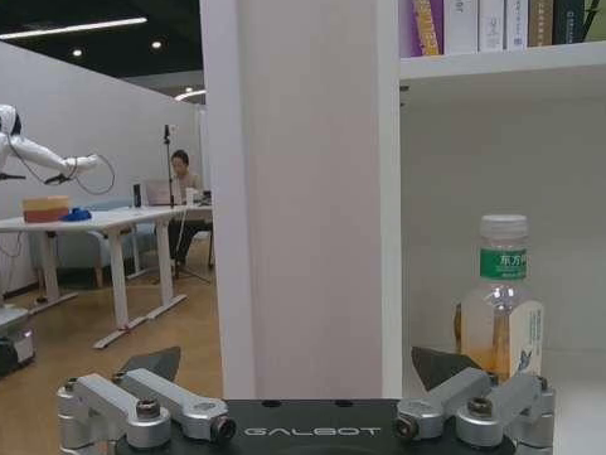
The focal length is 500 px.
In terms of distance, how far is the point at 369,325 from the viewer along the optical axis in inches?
28.49

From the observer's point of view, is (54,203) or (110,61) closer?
(54,203)

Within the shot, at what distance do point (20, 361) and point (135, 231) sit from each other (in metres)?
2.606

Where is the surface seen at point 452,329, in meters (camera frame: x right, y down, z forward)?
(0.204, 0.140, 0.688)

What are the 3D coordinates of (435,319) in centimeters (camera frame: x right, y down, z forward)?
(18.1, 12.7, 69.0)

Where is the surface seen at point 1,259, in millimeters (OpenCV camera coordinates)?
(-2541, 264, 3993)

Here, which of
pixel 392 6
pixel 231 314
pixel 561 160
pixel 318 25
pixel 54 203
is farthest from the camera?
pixel 54 203

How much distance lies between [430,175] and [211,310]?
312.4cm

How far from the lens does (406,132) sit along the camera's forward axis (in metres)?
0.662

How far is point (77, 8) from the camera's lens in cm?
654.3

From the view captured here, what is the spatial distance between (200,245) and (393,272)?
5768 millimetres

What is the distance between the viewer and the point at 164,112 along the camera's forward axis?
6.726 m

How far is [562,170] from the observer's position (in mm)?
639

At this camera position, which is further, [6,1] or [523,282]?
[6,1]

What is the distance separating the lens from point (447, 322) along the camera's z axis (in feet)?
2.256

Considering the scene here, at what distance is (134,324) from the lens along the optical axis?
128.44 inches

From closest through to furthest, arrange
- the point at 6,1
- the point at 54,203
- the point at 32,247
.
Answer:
the point at 54,203 < the point at 32,247 < the point at 6,1

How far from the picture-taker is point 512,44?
467 mm

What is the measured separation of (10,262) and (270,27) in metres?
4.238

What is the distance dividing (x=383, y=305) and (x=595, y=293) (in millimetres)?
354

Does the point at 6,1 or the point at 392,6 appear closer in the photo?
the point at 392,6

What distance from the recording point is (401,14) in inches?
19.03

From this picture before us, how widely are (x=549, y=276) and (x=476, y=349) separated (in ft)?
0.806
